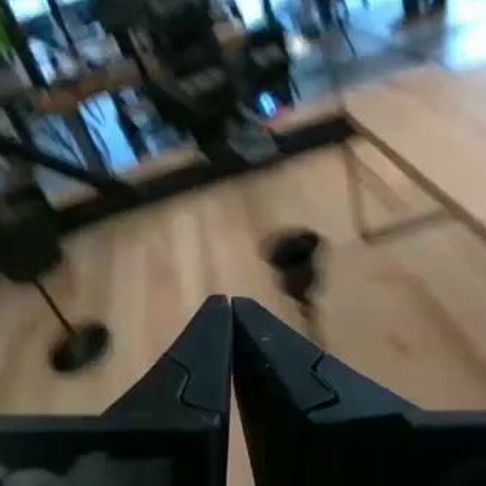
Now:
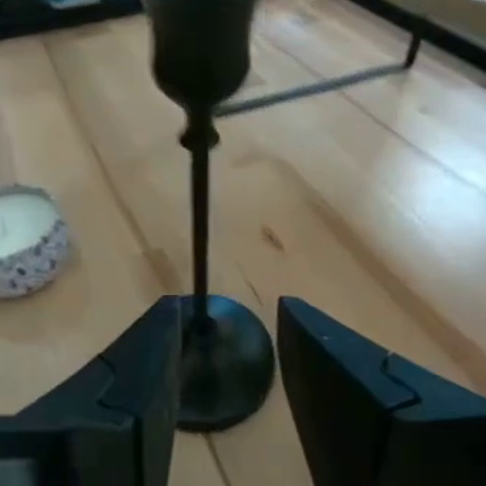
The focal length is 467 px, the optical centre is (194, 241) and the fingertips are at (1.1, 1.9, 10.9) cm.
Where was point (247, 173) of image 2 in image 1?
[382, 288]
